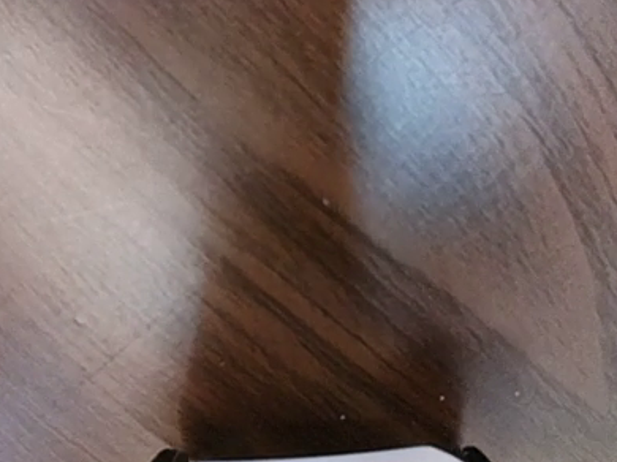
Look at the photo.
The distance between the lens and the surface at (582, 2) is 7.1 cm.
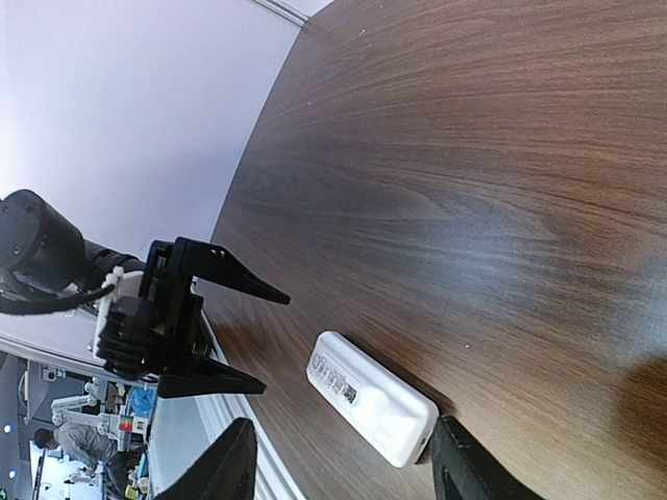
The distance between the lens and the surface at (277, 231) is 46.5 cm.
